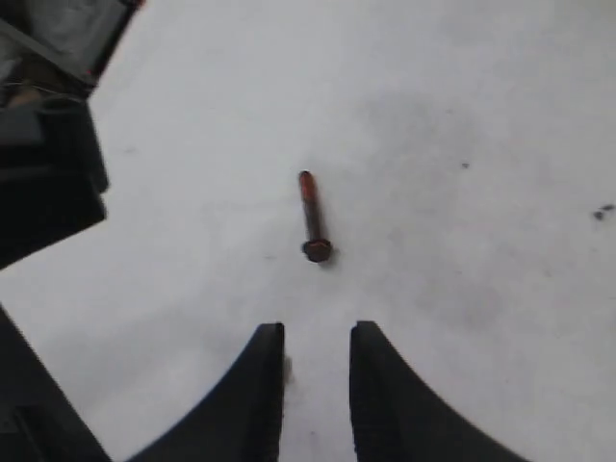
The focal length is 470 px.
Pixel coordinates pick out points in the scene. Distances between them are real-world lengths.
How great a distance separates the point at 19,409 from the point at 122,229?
184 millimetres

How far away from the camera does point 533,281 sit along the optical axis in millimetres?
241

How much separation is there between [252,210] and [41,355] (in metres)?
0.281

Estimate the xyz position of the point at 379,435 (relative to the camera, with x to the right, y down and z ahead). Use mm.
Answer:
(10, 33, 68)

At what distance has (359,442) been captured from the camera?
81 millimetres

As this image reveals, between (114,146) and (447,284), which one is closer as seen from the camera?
(447,284)

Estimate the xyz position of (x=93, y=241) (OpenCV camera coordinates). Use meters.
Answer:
(-0.227, 0.034, 0.491)

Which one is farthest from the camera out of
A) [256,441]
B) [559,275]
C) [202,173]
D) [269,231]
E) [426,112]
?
[202,173]

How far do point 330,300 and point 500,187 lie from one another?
4.91 inches

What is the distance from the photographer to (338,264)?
312 mm

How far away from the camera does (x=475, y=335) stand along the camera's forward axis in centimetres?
24.8

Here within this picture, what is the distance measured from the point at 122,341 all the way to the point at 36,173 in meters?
0.302

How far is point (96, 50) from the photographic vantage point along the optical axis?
2.158 meters

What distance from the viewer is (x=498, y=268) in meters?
0.253

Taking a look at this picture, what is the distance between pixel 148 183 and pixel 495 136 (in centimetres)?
33.3

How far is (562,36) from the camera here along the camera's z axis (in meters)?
0.280

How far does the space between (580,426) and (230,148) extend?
321mm

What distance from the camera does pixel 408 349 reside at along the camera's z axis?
265 mm

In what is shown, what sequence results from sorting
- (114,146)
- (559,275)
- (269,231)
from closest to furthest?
(559,275) → (269,231) → (114,146)

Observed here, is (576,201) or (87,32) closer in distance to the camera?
(576,201)

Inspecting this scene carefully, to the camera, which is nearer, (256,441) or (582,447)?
(256,441)

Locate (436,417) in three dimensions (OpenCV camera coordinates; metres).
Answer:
(0.019, 0.031, 0.071)

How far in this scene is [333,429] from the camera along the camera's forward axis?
0.274 m
